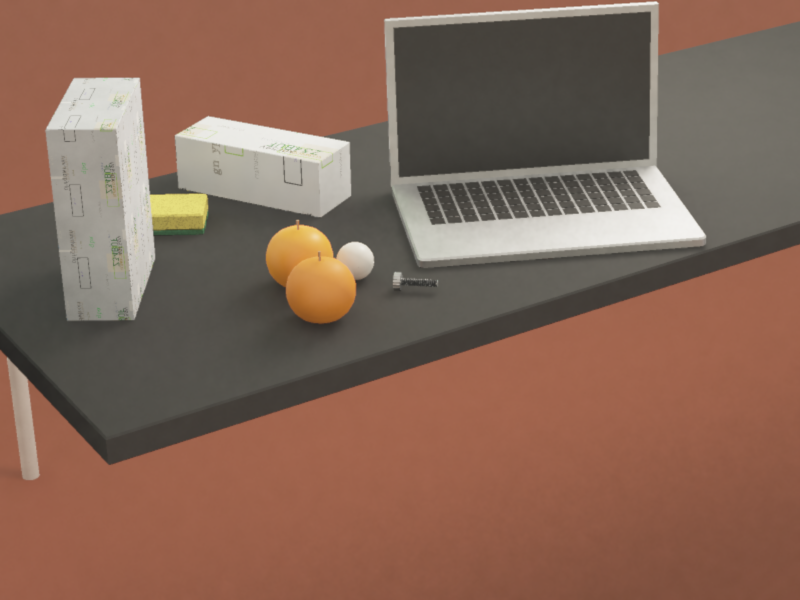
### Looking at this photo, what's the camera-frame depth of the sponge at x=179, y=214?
approx. 2.03 m

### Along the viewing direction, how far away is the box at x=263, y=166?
approx. 2.09 m

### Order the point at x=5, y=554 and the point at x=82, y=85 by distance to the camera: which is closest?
the point at x=82, y=85

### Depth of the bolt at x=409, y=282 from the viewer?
approx. 1.90 m

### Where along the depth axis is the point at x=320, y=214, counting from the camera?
approx. 2.07 m

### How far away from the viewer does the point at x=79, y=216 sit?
approx. 1.80 m

